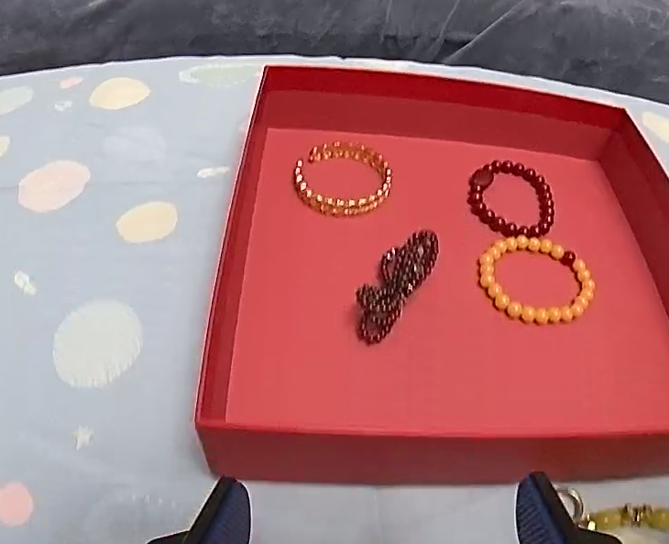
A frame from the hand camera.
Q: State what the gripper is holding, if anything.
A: Nothing
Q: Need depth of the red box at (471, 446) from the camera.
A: 181 mm
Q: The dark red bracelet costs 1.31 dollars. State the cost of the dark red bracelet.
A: The dark red bracelet costs 1.31 dollars.
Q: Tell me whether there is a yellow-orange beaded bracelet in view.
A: Yes, there is a yellow-orange beaded bracelet in view.
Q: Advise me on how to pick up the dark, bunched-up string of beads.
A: Grip gently and lift slowly to avoid snagging.
